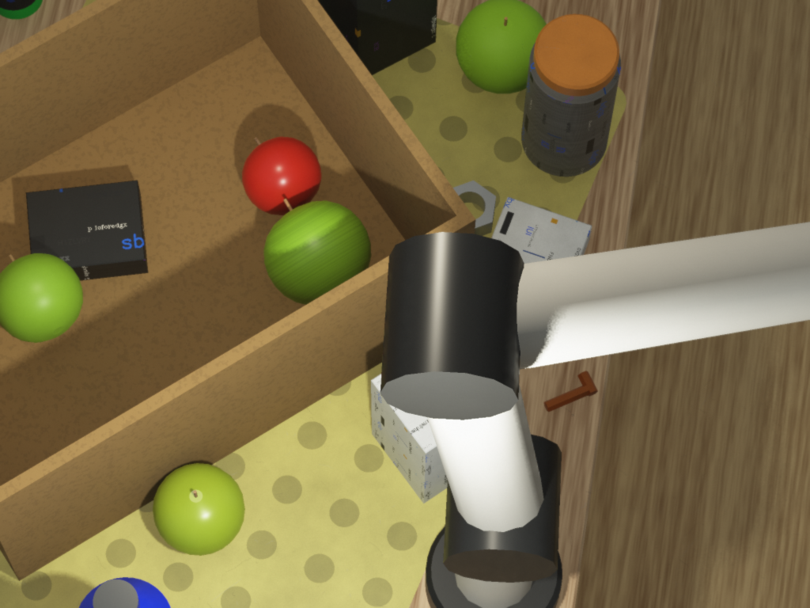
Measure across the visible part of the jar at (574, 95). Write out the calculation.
Real size ≈ 6.7 cm
Endpoints: (526, 90), (614, 100)
Size in the image = √((614 - 526)² + (100 - 90)²) = 89 px
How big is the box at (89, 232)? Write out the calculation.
Real size ≈ 8.8 cm
Endpoints: (29, 239), (143, 226)
Size in the image = √((143 - 29)² + (239 - 226)²) = 115 px
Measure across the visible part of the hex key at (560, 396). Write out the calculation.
Real size ≈ 4.2 cm
Endpoints: (544, 405), (592, 380)
Size in the image = √((592 - 544)² + (405 - 380)²) = 54 px
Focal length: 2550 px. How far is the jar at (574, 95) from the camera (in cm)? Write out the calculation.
Distance = focal length × real size / size in the image = 2550 × 6.7 / 89 = 192.0 cm
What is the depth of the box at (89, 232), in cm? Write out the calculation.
Distance = focal length × real size / size in the image = 2550 × 8.8 / 115 = 195.1 cm
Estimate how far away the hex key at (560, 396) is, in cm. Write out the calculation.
Distance = focal length × real size / size in the image = 2550 × 4.2 / 54 = 198.3 cm
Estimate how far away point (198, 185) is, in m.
2.010
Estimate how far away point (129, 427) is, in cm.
175.9
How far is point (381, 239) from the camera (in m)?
1.994
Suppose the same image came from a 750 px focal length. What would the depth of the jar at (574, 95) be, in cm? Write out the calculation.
Distance = focal length × real size / size in the image = 750 × 6.7 / 89 = 56.5 cm
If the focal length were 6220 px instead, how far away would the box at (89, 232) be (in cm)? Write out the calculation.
Distance = focal length × real size / size in the image = 6220 × 8.8 / 115 = 476.0 cm
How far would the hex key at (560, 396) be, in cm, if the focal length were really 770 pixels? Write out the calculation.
Distance = focal length × real size / size in the image = 770 × 4.2 / 54 = 59.9 cm
